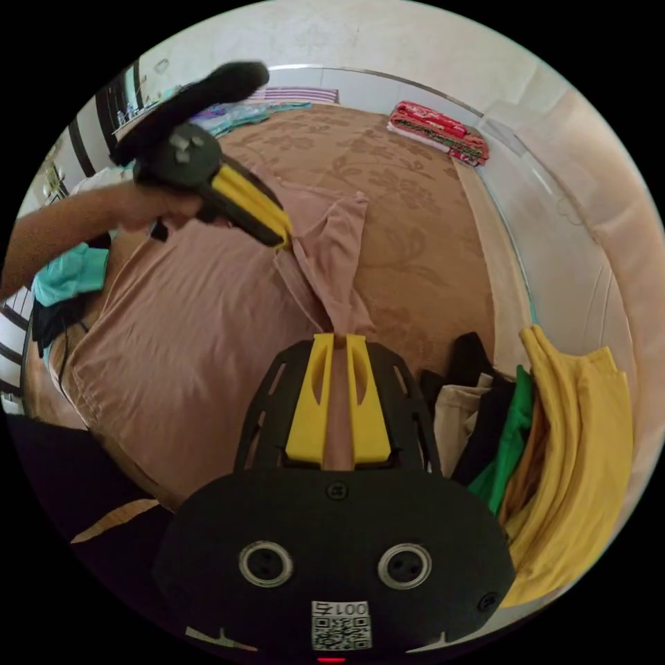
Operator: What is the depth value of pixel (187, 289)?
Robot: ~286 millimetres.
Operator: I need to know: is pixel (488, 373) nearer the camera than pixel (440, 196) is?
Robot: Yes.
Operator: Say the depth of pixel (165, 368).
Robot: ~241 millimetres.
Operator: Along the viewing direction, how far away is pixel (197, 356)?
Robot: ~254 millimetres.
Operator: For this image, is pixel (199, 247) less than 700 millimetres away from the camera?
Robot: Yes.
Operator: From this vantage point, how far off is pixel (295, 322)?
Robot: ~287 millimetres.
